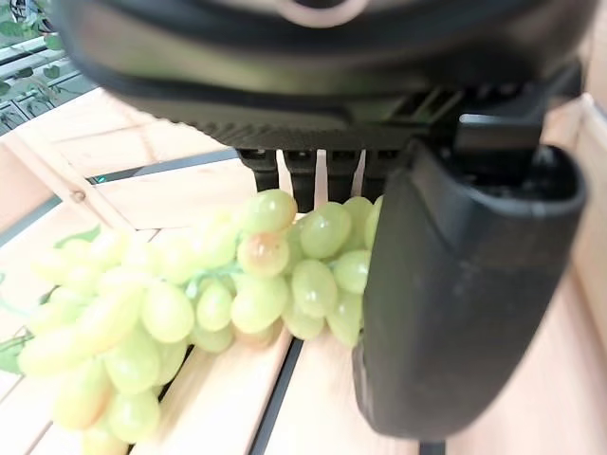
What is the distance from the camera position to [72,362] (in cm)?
11.8

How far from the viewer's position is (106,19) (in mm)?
44

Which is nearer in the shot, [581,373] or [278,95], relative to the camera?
[278,95]

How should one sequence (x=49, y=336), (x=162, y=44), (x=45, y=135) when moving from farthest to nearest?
1. (x=45, y=135)
2. (x=49, y=336)
3. (x=162, y=44)

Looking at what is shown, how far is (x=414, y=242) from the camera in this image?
6.1 cm

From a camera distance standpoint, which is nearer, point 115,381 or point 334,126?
point 334,126

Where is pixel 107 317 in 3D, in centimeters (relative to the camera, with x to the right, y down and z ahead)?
(-8.2, 3.1, 11.0)

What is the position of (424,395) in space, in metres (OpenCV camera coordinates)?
(0.026, 0.040, 0.073)

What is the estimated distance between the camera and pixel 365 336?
0.086m

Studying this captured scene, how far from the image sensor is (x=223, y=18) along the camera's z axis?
1.82 inches

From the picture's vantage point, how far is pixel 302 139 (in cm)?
7.8

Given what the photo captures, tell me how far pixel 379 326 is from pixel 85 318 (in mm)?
108

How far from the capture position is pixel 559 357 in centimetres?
11.5

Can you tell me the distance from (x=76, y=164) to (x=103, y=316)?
26.0 centimetres

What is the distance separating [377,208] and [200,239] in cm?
8.5

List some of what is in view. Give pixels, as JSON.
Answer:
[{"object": "grapes", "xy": [238, 285]}]

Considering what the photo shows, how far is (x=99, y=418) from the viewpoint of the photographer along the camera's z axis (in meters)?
0.123

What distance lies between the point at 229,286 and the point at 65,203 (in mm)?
272
